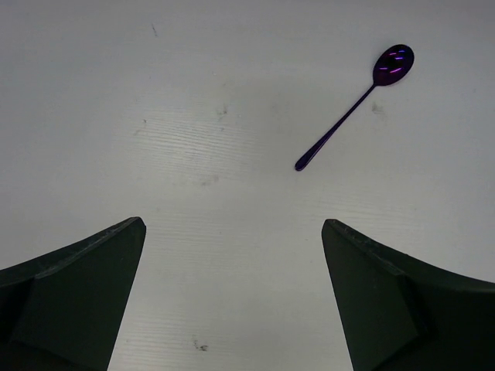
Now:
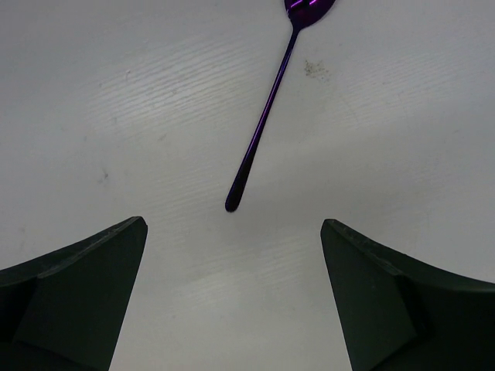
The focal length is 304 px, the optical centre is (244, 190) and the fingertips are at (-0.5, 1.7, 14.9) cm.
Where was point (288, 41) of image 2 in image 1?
[367, 89]
